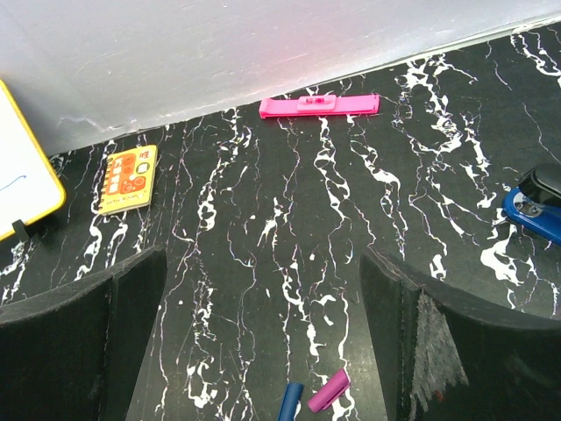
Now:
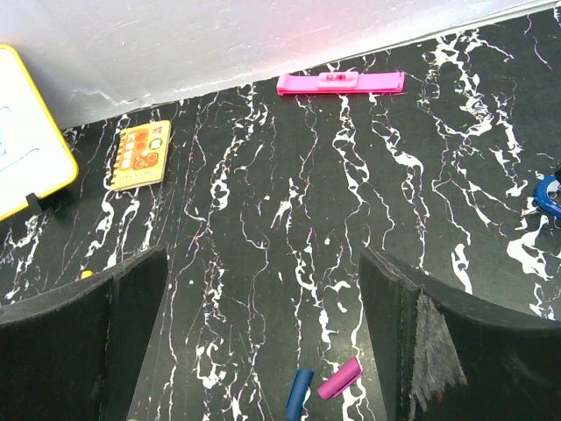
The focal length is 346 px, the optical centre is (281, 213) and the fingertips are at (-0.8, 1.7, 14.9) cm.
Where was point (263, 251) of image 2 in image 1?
[250, 269]
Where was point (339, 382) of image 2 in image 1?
[328, 394]
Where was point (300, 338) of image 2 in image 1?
[289, 353]
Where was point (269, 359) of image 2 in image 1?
[259, 375]
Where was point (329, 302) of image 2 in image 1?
[316, 315]
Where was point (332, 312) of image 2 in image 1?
[319, 326]
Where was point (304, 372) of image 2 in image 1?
[294, 386]
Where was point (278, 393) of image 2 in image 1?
[269, 408]
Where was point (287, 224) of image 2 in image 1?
[272, 241]
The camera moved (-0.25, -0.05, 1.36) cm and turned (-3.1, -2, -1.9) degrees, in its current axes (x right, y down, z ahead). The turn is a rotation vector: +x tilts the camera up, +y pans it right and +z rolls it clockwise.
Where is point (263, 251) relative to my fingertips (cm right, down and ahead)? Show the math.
In image 1: (250, 269)
Lens distortion: small
With the camera's turn undone = (250, 269) rotated by (3.1, 2, 1.9) degrees = (261, 249)
Disparity in x = 261 − 263 = -2 px, too small to triangulate
Depth ≈ 36.9 cm
Right of the camera = (x − centre x) × depth ÷ focal length = (263 − 281) × 36.9 ÷ 346 = -1.9 cm
Down from the camera = (y − centre y) × depth ÷ focal length = (251 − 213) × 36.9 ÷ 346 = 4.1 cm
Offset = (right, down, depth) − fingertips = (-1.9, 4.1, 36.9) − (-0.8, 1.7, 14.9) = (-1.1, 2.4, 22.0) cm
If I closed now, would that point be between the fingertips? no
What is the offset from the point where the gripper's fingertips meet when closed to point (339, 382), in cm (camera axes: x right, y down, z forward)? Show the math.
In image 1: (328, 394)
Lens distortion: small
With the camera's turn undone = (328, 394) rotated by (3.1, 2, 1.9) degrees = (333, 373)
Disparity in y = 373 − 382 = -9 px, too small to triangulate
Depth ≈ 28.3 cm
Right of the camera = (x − centre x) × depth ÷ focal length = (339 − 281) × 28.3 ÷ 346 = 4.7 cm
Down from the camera = (y − centre y) × depth ÷ focal length = (382 − 213) × 28.3 ÷ 346 = 13.8 cm
Offset = (right, down, depth) − fingertips = (4.7, 13.8, 28.3) − (-0.8, 1.7, 14.9) = (5.5, 12.1, 13.4) cm
If I closed now, would that point be between the fingertips? no
